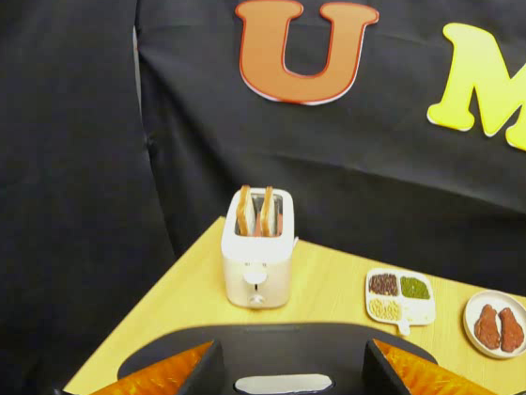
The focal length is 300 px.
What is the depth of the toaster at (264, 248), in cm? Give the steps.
True size ≈ 11.7 cm
Edge pixels: (221, 248), (294, 248)
Size in the image = 294 - 221 = 73 px
Distance from the camera = focal length × true size / size in the image = 300 × 11.7 / 73 = 48.1 cm
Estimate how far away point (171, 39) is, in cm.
56.1
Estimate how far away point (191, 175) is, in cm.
82.6
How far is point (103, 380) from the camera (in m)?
0.361
